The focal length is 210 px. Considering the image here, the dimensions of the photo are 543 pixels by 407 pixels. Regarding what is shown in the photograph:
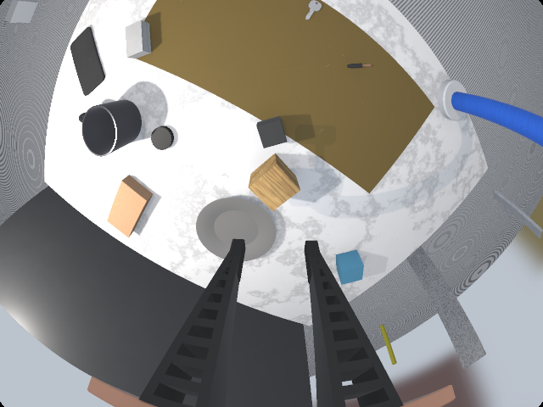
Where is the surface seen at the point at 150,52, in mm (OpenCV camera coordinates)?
(-212, -265, 255)

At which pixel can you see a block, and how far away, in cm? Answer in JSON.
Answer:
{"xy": [271, 131], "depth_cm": 30.8}

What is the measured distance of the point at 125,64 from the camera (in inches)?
10.30

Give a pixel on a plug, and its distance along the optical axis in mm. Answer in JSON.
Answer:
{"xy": [357, 65], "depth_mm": 276}

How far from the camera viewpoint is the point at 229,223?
0.437 metres

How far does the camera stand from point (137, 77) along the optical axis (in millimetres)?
279

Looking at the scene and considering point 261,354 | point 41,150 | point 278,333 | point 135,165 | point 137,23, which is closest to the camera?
point 137,23

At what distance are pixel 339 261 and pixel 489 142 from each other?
2.147 m

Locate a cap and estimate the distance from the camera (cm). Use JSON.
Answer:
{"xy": [162, 137], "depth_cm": 33.1}

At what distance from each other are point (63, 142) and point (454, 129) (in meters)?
0.937

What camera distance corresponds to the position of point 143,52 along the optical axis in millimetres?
240

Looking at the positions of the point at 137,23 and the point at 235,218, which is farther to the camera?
the point at 235,218

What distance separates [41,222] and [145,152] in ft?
1.414

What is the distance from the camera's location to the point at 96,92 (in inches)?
10.98

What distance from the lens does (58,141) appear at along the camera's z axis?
1.037ft

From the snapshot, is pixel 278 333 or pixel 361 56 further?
pixel 278 333

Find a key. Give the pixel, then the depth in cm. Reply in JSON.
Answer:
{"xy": [313, 8], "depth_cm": 22.9}

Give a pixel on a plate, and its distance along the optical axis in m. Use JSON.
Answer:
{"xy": [236, 225], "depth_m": 0.440}

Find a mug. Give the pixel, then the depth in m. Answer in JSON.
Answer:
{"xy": [104, 127], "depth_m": 0.306}

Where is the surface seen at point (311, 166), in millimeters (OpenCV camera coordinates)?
(75, -69, 380)

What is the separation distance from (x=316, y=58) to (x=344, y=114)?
111 mm

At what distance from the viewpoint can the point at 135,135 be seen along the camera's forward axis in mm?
321

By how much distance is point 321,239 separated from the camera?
1.541 ft
